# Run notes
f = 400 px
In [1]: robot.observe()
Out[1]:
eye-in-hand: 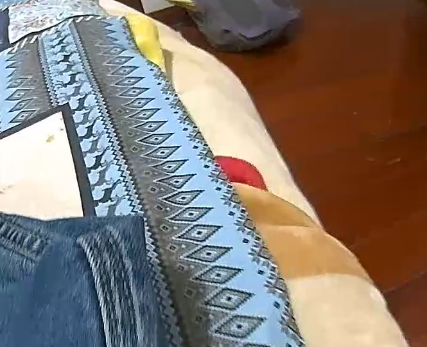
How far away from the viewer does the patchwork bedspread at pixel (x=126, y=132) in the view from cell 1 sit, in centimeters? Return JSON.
{"answer_cm": 26.6}
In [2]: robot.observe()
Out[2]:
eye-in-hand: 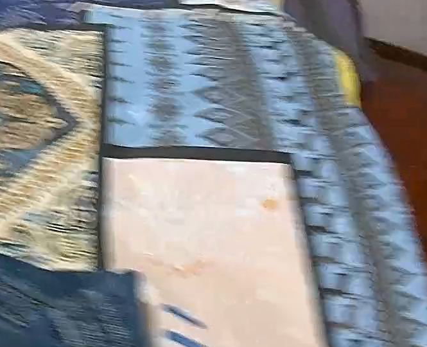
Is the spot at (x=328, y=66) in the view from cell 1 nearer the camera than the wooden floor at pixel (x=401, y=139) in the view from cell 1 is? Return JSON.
{"answer": false}
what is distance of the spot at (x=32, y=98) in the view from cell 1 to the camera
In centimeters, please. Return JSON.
{"answer_cm": 29.7}
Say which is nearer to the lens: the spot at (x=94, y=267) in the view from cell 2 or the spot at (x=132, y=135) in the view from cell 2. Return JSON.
{"answer": "spot at (x=94, y=267) in the view from cell 2"}
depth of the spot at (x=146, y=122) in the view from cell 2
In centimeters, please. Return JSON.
{"answer_cm": 19.7}
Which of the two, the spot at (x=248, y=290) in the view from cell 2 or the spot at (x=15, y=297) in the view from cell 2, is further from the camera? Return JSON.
{"answer": "spot at (x=248, y=290) in the view from cell 2"}
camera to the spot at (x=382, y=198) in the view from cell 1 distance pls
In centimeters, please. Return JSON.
{"answer_cm": 89.3}
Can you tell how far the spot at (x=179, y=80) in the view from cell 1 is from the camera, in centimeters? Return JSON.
{"answer_cm": 39.3}
